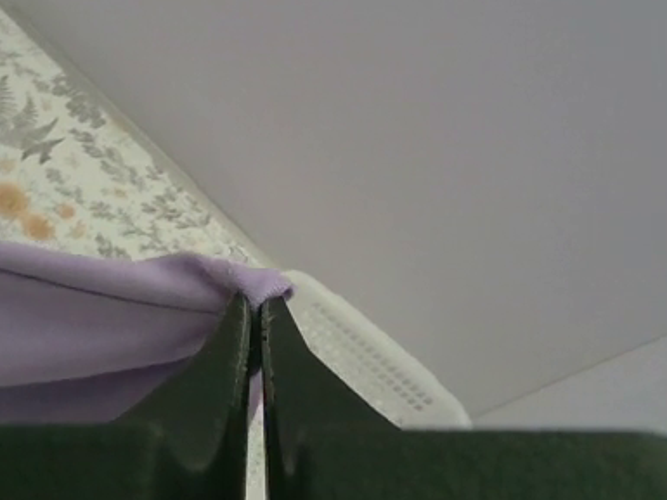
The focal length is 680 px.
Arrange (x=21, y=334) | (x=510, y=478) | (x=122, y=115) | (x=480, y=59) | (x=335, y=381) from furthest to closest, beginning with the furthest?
1. (x=122, y=115)
2. (x=480, y=59)
3. (x=21, y=334)
4. (x=335, y=381)
5. (x=510, y=478)

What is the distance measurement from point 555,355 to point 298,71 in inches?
15.83

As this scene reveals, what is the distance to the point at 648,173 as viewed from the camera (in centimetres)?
61.3

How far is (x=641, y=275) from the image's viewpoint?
0.664 m

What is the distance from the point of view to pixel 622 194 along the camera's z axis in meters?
0.631

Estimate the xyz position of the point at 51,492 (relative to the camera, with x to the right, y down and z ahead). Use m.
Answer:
(-0.013, 0.011, 0.031)

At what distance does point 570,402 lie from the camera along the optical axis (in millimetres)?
723

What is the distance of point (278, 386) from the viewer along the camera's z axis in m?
0.092

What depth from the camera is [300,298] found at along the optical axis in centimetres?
68.8

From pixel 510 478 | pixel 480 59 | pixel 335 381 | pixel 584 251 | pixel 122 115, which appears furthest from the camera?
pixel 122 115

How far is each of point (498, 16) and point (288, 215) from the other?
32.4 centimetres

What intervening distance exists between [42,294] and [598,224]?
58.3 centimetres

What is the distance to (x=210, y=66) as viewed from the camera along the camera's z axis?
0.729 metres

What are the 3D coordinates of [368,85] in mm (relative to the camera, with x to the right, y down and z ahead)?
(33, -162, 671)

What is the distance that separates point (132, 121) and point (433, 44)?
1.264 ft

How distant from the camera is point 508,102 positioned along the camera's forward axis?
628 millimetres

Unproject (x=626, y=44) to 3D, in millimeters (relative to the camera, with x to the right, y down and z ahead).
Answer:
(235, -167, 565)

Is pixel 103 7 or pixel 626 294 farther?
pixel 103 7

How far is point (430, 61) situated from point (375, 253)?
0.231 meters

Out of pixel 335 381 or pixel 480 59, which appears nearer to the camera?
pixel 335 381

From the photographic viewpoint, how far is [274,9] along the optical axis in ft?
2.182

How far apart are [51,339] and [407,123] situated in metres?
0.549
